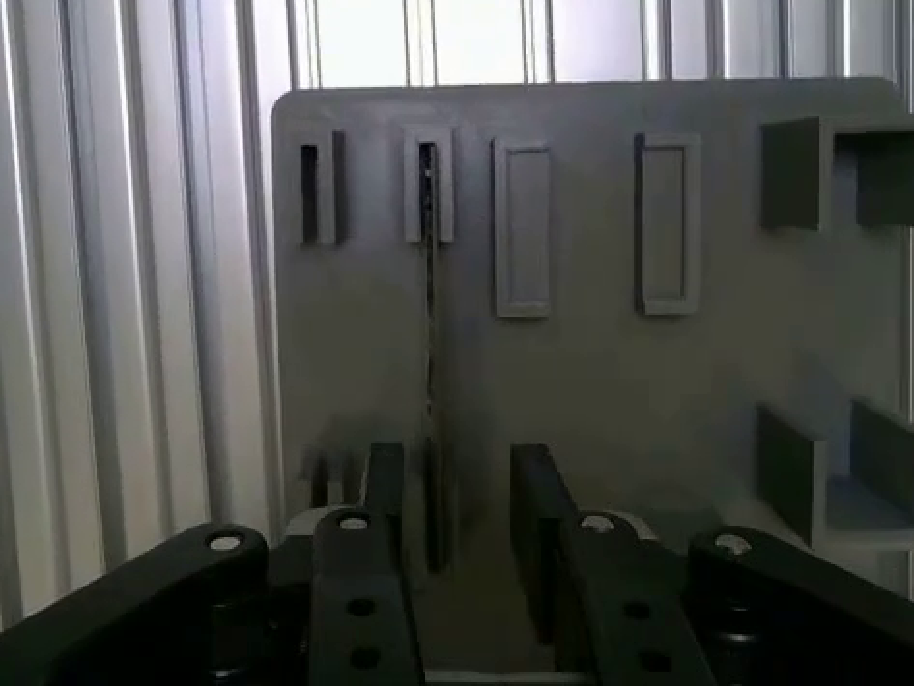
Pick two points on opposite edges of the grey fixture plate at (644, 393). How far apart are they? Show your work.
True size ≈ 21.0 cm
Edge pixels: (279, 339), (905, 322)
Apparent size = √((905 - 279)² + (339 - 322)²) = 626 px
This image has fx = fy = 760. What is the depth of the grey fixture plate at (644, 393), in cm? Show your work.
Distance from the camera = focal length × true size / apparent size = 760 × 21.0 / 626 = 25.5 cm
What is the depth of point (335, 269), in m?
0.256
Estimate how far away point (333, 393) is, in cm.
25.8
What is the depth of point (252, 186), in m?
0.262
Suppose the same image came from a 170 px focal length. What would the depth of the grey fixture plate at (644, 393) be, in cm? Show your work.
Distance from the camera = focal length × true size / apparent size = 170 × 21.0 / 626 = 5.7 cm
